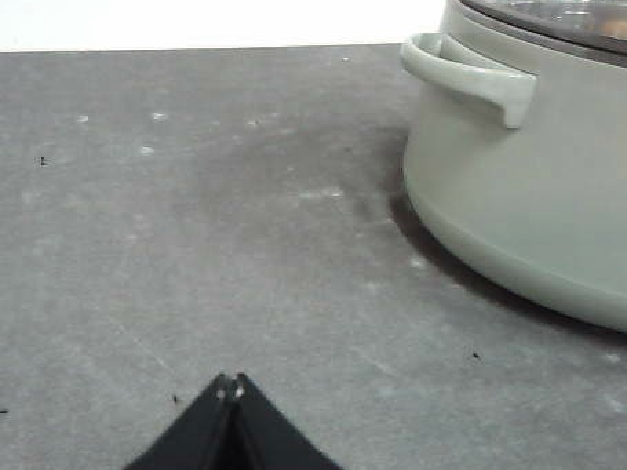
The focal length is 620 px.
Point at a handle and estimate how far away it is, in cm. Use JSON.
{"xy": [427, 57], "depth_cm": 28.3}
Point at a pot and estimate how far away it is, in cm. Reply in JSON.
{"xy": [533, 150], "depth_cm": 28.1}
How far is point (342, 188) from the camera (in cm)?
44.0
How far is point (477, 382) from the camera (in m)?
0.287
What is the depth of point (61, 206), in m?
0.407
